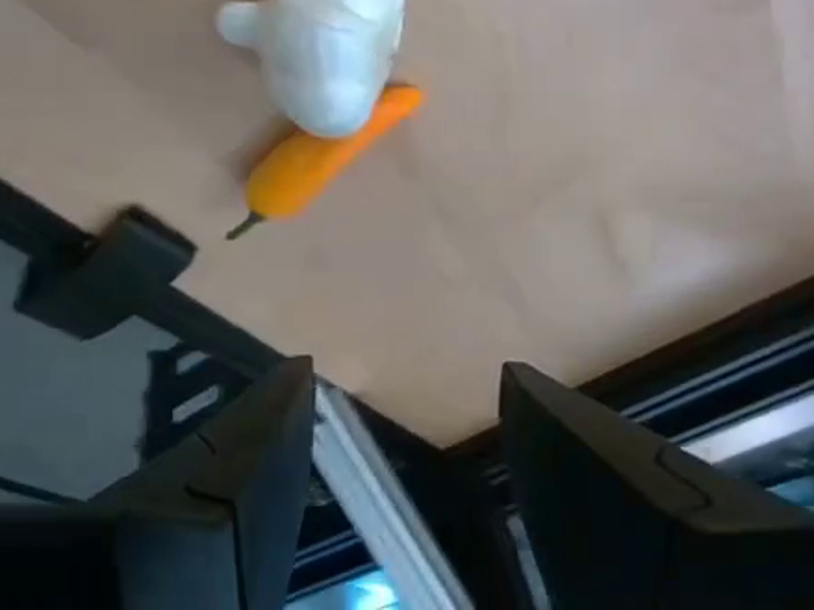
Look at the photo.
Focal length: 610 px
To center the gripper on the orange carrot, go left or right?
Left.
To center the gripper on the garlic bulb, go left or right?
Left.
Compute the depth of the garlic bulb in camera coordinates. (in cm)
11.6 centimetres.
